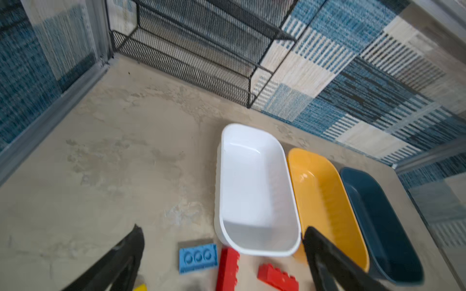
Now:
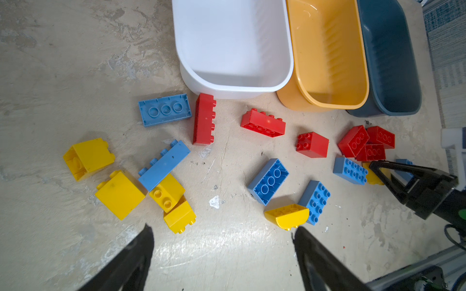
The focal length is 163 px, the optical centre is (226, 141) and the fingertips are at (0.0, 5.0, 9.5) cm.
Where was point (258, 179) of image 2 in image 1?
out of view
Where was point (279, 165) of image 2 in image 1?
out of view
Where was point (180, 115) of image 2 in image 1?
[209, 264]
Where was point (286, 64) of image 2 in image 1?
[295, 228]
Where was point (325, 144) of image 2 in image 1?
out of view
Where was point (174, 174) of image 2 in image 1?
out of view
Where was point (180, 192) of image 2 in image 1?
out of view
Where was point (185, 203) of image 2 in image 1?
out of view
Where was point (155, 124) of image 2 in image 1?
[188, 271]
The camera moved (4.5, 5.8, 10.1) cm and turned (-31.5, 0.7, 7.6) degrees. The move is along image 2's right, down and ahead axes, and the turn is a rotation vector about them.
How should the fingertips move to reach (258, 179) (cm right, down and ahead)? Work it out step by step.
Match in image 1: out of view, so can't triangulate
Depth ≈ 24.6 cm
Right of the camera ≈ 5.0 cm
Down from the camera ≈ 5.4 cm
Offset = (right, down, depth) - fingertips = (5.0, 5.4, 24.6) - (0.0, 5.0, 9.5) = (5.0, 0.4, 15.1) cm
Would the fingertips close on that exact spot? no
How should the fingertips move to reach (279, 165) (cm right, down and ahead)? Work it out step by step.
Match in image 1: out of view, so can't triangulate
Depth ≈ 26.2 cm
Right of the camera ≈ 8.6 cm
Down from the camera ≈ 3.6 cm
Offset = (right, down, depth) - fingertips = (8.6, 3.6, 26.2) - (0.0, 5.0, 9.5) = (8.6, -1.4, 16.7) cm
Would the fingertips close on that exact spot? no
